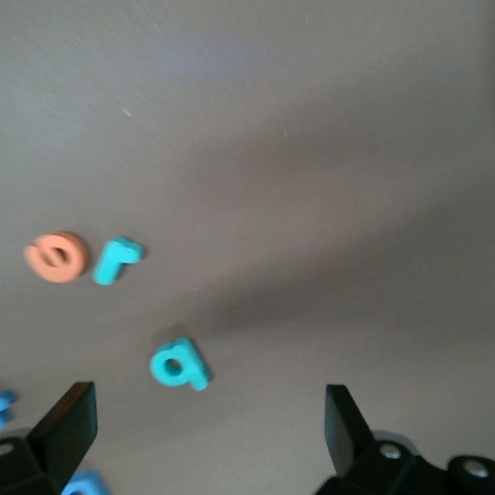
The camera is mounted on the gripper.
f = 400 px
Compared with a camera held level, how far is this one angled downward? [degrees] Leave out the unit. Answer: 71
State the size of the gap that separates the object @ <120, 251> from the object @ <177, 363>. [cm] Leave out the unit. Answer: 4.4
